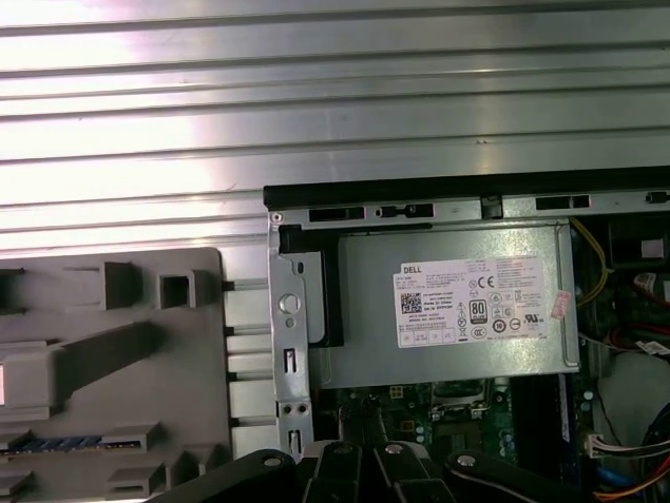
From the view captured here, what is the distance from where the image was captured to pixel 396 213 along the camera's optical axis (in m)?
0.204

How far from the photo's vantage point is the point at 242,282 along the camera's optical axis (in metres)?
0.370

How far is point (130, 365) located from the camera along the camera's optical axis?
35.9 cm

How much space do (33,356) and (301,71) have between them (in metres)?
0.302

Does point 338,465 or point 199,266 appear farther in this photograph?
point 199,266

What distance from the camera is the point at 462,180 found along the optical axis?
203 millimetres

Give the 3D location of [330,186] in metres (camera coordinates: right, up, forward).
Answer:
(-0.002, 0.032, 0.204)

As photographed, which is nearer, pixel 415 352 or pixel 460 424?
pixel 415 352

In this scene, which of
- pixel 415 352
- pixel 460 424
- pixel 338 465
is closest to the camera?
pixel 338 465

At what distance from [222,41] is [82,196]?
18.8 cm

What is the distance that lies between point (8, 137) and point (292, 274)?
0.344 meters

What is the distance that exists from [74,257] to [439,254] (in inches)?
12.55

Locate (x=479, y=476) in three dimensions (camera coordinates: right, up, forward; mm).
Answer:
(34, -53, 96)

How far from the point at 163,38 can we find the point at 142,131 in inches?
3.44

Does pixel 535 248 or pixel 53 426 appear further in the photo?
pixel 53 426

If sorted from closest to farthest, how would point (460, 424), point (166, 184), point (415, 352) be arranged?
point (415, 352) → point (460, 424) → point (166, 184)

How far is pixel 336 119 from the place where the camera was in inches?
14.87

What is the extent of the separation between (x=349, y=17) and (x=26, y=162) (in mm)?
321

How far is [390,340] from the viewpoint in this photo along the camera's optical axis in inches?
8.30

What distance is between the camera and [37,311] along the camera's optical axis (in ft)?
1.180

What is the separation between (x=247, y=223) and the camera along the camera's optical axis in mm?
372

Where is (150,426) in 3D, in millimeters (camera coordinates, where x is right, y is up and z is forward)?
(-156, -148, 349)

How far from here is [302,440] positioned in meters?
0.193
